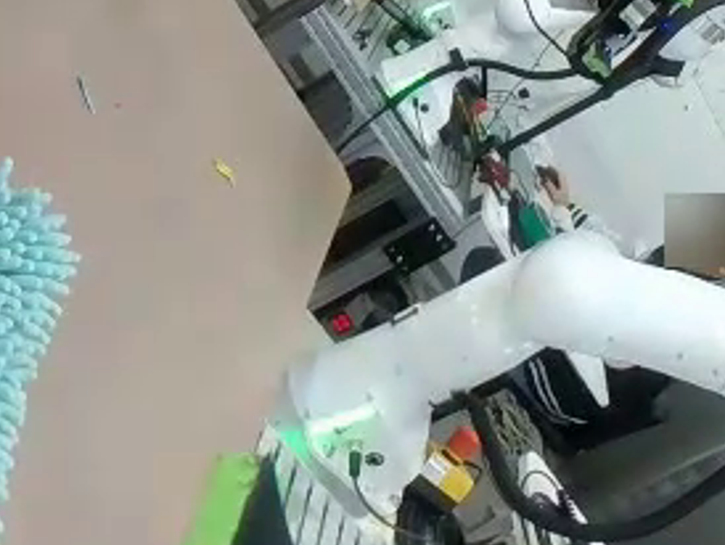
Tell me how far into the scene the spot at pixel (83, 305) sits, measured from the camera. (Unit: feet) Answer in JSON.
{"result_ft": 2.1}
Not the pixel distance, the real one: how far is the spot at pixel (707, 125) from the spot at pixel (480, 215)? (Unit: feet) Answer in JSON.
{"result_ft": 6.3}
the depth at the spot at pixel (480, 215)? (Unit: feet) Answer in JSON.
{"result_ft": 7.2}
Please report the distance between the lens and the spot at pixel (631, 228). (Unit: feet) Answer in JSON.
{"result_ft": 12.9}
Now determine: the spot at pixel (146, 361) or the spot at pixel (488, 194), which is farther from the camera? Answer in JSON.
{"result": "spot at pixel (488, 194)"}
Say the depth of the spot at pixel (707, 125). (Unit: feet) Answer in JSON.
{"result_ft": 12.1}
